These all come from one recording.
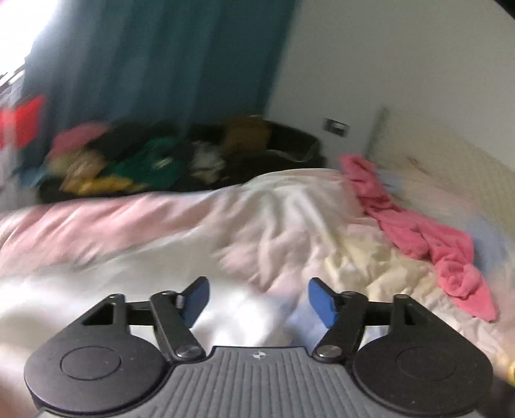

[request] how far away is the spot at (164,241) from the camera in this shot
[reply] 355 millimetres
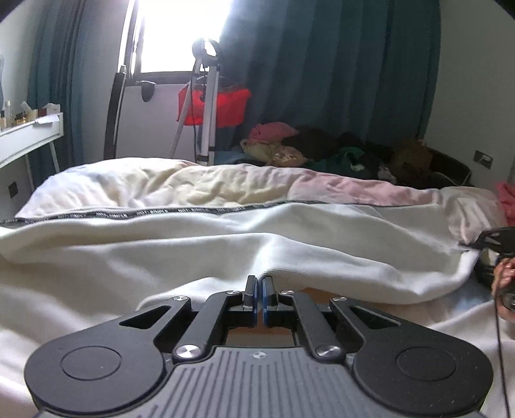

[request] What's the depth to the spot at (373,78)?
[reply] 1371 millimetres
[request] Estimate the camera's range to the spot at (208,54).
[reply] 796 millimetres
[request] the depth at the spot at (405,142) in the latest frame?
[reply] 1429 millimetres
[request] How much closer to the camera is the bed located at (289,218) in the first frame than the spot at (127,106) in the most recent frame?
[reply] 805 millimetres
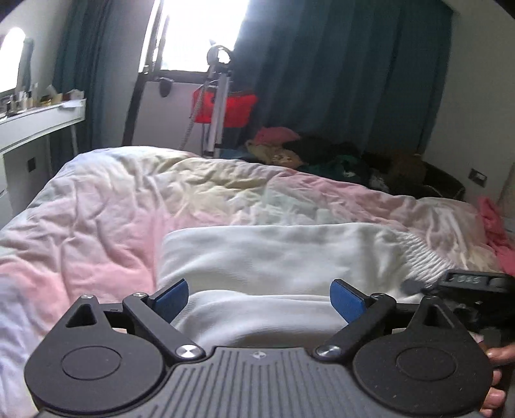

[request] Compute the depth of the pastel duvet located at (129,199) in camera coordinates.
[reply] 391 millimetres
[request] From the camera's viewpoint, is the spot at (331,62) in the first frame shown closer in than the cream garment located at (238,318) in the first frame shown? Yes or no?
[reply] no
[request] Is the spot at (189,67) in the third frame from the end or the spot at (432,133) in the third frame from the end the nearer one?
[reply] the spot at (432,133) in the third frame from the end
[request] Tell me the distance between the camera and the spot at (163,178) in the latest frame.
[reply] 490 millimetres
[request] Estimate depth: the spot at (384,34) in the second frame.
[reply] 1189 millimetres
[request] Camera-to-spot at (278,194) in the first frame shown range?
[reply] 583 millimetres
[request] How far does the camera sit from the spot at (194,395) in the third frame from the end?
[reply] 42 millimetres
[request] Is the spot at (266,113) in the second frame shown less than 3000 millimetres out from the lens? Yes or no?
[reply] yes
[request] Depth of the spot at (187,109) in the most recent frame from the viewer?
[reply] 1538 millimetres
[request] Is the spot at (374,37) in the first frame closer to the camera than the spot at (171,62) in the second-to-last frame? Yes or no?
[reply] yes
